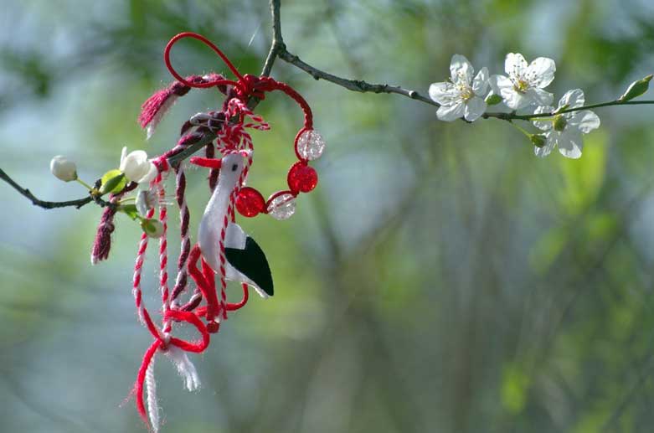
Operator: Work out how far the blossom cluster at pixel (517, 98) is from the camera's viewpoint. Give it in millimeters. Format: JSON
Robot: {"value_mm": 346}
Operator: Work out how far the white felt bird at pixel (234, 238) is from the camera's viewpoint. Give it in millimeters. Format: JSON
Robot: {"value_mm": 350}
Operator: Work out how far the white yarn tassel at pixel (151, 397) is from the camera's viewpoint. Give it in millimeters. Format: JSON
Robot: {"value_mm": 342}
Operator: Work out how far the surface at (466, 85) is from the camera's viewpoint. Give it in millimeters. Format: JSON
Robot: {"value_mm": 352}
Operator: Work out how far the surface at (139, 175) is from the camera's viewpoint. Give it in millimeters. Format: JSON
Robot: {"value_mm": 325}
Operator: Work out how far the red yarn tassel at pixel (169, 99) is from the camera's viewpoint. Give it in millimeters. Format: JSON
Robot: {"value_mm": 357}
